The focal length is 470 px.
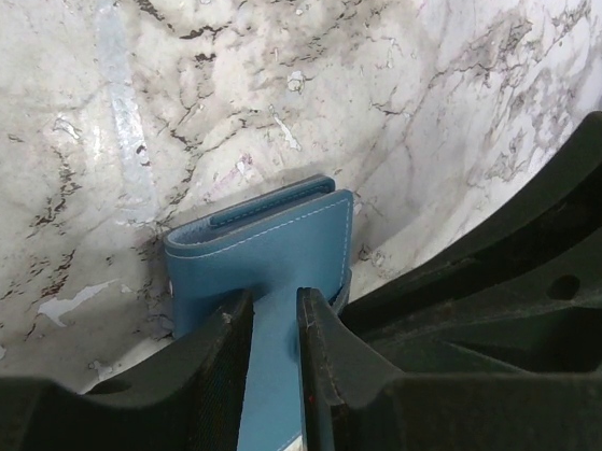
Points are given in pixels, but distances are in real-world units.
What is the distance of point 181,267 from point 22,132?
0.051 meters

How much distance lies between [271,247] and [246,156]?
0.099 feet

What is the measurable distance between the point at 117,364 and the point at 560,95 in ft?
1.397

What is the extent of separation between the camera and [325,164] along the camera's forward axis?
0.606ft

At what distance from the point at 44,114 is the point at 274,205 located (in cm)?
7.8

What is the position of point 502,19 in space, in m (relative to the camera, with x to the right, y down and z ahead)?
(0.115, -0.118, 0.270)

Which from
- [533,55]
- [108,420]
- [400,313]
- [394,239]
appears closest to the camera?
[108,420]

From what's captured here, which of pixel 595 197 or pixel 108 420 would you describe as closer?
pixel 108 420

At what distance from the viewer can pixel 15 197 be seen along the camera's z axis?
0.102 m

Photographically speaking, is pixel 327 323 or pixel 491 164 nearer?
pixel 327 323

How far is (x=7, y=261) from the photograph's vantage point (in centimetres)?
10.4

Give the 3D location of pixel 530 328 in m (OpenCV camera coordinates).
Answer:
(0.080, 0.036, 0.161)

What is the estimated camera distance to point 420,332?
0.164 meters

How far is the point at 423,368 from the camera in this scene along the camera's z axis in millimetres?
174

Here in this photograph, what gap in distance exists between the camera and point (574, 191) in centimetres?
15.6

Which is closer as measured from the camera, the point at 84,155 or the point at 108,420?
the point at 108,420

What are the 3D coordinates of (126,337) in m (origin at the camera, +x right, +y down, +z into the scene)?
(-0.052, 0.033, 0.136)

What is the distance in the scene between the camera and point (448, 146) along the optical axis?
26.8cm

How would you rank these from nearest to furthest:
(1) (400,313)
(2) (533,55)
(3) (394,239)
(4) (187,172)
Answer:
1. (4) (187,172)
2. (1) (400,313)
3. (3) (394,239)
4. (2) (533,55)

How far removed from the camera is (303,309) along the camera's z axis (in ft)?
0.407

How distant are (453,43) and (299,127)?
116 mm

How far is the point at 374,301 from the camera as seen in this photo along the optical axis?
181 millimetres

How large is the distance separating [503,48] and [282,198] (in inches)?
7.98
